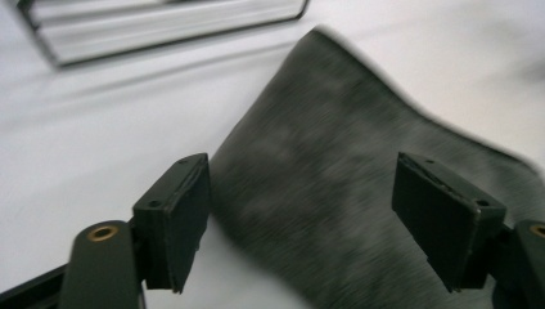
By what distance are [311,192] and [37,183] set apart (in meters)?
0.144

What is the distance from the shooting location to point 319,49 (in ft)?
0.634

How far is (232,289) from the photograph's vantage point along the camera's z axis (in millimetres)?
138

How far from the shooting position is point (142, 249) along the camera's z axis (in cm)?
6.4

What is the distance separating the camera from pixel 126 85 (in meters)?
0.183

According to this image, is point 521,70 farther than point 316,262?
Yes

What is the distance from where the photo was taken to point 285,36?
0.793ft

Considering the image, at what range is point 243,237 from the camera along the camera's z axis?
5.76 inches

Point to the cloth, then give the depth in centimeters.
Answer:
[360,213], 15.8 centimeters

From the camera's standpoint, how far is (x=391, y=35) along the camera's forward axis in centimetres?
27.8

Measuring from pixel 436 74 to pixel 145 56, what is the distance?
255mm

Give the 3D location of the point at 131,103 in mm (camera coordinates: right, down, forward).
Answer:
(-89, -32, 178)

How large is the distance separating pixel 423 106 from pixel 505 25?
0.743 feet

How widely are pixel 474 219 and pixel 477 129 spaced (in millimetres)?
217

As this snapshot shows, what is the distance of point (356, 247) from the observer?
14.9 centimetres

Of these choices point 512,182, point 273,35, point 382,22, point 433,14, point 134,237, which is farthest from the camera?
point 433,14

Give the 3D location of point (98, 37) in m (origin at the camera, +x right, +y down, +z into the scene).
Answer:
(-0.124, -0.083, 0.198)

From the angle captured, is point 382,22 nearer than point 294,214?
No
